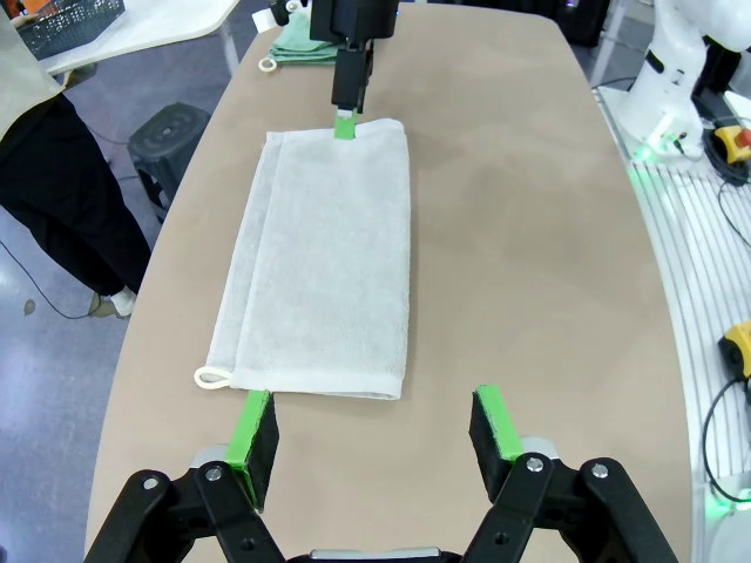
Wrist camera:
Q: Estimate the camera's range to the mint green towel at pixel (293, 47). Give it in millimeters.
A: 623
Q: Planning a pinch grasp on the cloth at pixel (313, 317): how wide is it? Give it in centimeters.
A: 18.8
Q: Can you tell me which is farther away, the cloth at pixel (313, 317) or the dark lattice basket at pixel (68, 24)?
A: dark lattice basket
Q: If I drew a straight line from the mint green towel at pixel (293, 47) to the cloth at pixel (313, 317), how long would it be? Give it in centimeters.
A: 48.8
